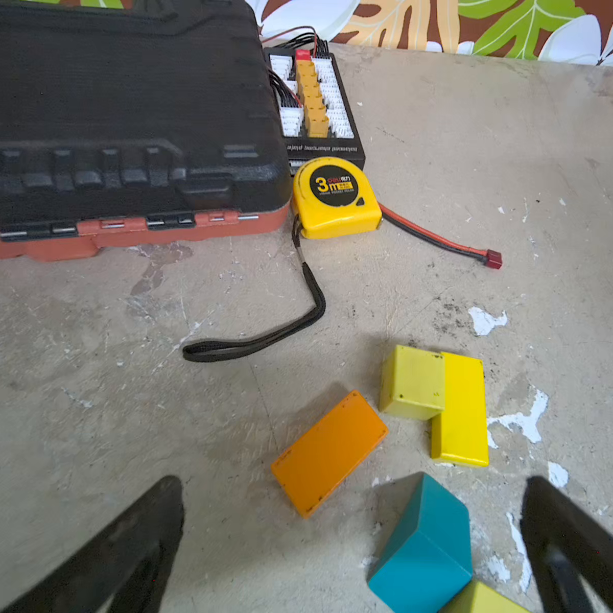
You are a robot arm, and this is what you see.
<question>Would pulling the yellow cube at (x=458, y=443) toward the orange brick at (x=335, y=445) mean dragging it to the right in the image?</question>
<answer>no</answer>
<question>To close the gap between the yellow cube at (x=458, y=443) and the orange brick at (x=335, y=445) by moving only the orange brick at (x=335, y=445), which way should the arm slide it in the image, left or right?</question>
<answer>right</answer>
